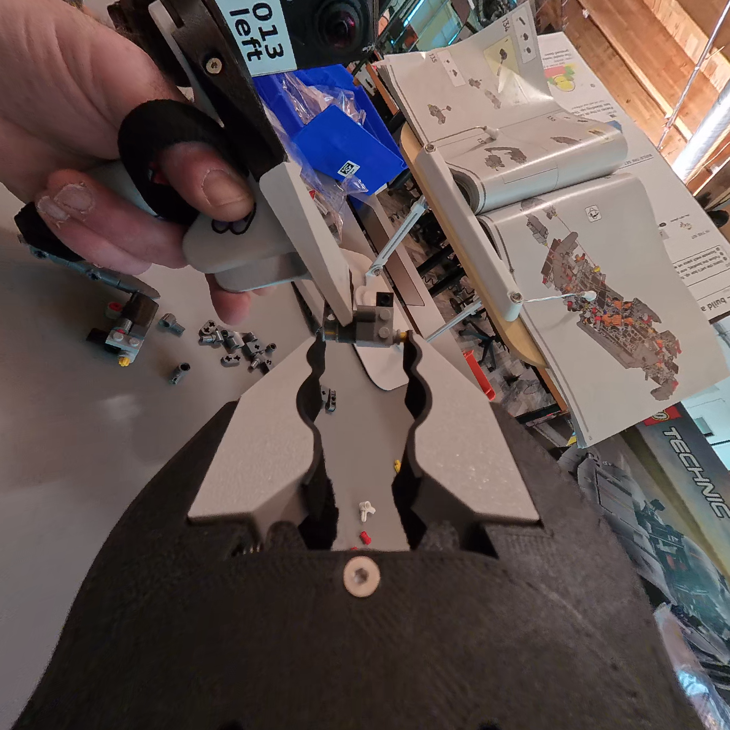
How far away from the viewer does pixel (699,663) sit? Tell me briefly.
=> The estimated depth of pixel (699,663) from the camera is 0.359m.
Is pixel (268,229) nearer the camera than pixel (255,273) is?
=> Yes.
Seen from the camera, which is farther off, pixel (555,321) or pixel (215,112)? Tell me briefly.
=> Of pixel (555,321) and pixel (215,112), the one with the larger depth is pixel (555,321).
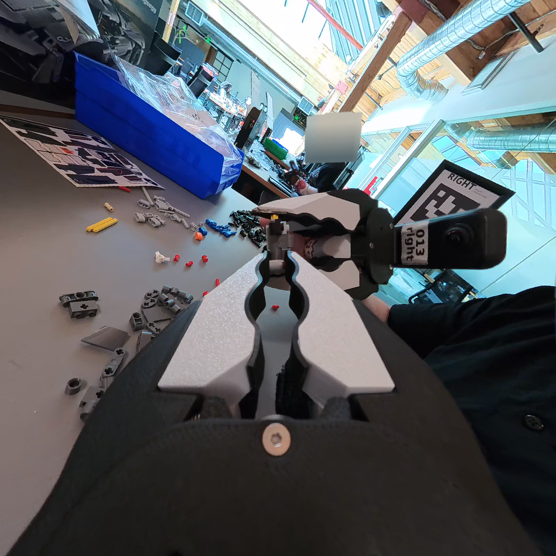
How far away from the viewer does pixel (55,211) sit? Tell me briefly.
=> The estimated depth of pixel (55,211) from the camera is 0.247m.
Is pixel (55,472) nearer the camera than pixel (506,208) is?
=> Yes.
Seen from the camera, which is farther off, pixel (409,156) or pixel (8,142)? Tell me briefly.
=> Of pixel (409,156) and pixel (8,142), the one with the larger depth is pixel (409,156).
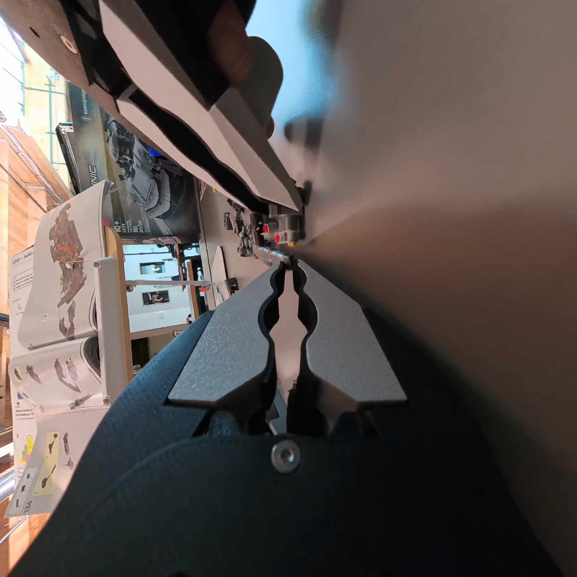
How far away from the viewer does pixel (169,151) sit? Tell me briefly.
=> The estimated depth of pixel (169,151) from the camera is 0.140m.
Is pixel (529,183) nearer the camera than pixel (321,227) is?
=> Yes.
Seen from the camera, which is farther off, pixel (53,386) or pixel (228,319)? Tell me briefly.
=> Of pixel (53,386) and pixel (228,319), the one with the larger depth is pixel (53,386).
